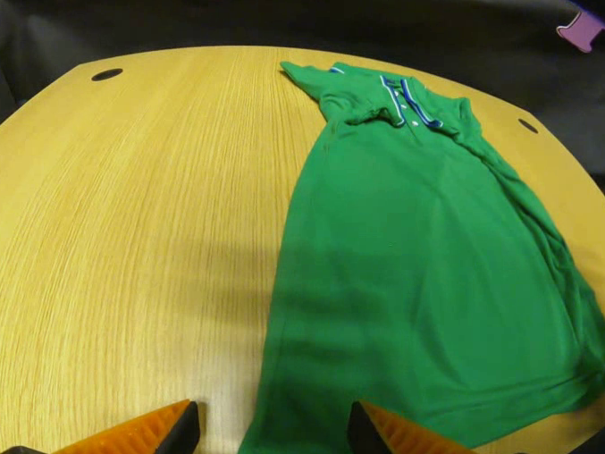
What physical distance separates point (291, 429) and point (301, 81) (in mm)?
393

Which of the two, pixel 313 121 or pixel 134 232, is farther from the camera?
pixel 313 121

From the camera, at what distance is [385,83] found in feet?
1.117

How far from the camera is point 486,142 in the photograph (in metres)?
0.311

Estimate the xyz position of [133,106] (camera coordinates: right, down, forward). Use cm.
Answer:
(-20.1, -17.8, 27.7)

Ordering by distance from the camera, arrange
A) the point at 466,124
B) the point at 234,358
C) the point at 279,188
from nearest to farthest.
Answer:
the point at 234,358
the point at 279,188
the point at 466,124

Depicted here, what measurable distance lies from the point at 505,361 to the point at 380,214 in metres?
0.168

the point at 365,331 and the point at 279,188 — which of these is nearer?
the point at 365,331

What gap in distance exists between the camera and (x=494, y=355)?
0.521 ft

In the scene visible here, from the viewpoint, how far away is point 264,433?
11.9 cm

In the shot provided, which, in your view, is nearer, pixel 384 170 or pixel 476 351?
pixel 476 351

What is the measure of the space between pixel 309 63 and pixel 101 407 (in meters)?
0.529

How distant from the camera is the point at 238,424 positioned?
4.75 inches

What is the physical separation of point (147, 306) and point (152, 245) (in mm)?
49

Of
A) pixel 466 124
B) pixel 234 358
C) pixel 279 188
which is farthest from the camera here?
pixel 466 124

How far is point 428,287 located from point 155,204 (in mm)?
212

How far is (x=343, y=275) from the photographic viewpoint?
7.18 inches

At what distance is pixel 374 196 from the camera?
22.3 cm

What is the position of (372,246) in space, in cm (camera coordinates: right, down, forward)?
(4.9, 1.5, 19.7)

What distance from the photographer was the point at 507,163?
283 millimetres

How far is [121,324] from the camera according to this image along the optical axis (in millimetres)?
141

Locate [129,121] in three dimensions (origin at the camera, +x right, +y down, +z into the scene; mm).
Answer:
(-188, -142, 256)

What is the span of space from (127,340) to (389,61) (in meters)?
0.646
